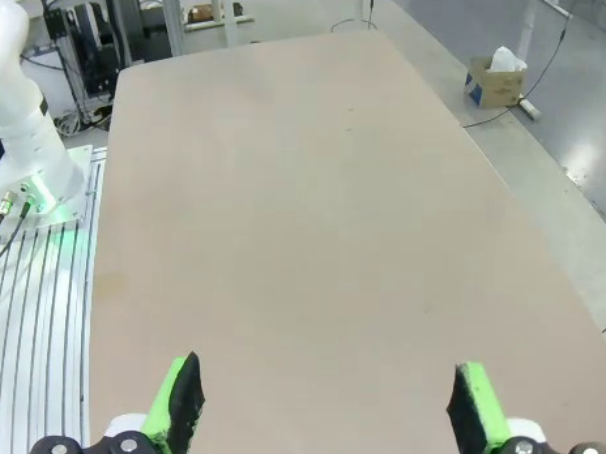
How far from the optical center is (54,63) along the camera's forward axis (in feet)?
7.11

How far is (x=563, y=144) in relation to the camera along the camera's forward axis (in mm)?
2177

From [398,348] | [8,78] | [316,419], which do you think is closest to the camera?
[316,419]

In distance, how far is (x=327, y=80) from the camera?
0.88m

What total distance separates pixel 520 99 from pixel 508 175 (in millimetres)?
654

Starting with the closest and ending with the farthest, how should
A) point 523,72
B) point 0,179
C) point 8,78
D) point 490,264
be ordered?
1. point 490,264
2. point 8,78
3. point 0,179
4. point 523,72

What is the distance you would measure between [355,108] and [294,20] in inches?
105.41

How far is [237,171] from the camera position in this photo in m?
0.70

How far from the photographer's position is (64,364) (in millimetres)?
631

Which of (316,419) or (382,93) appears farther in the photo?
(382,93)

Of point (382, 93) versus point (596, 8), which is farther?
point (596, 8)

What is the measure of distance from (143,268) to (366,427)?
0.34 meters

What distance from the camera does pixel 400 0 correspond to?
3526 mm

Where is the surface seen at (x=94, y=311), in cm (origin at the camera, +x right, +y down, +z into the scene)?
(-26.0, 10.5, 53.8)

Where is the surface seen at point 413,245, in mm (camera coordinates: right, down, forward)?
(143, 25, 595)

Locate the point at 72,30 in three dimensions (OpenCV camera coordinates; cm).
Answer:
(-123.9, -106.2, 215.4)

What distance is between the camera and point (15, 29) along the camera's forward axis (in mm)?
631

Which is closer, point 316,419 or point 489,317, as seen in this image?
point 316,419

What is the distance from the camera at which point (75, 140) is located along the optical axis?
2.26 m

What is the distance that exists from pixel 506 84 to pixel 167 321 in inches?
90.48

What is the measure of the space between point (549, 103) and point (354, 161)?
7.518 ft

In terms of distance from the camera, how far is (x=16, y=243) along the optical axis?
802 mm

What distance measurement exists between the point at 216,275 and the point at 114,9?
199.7cm
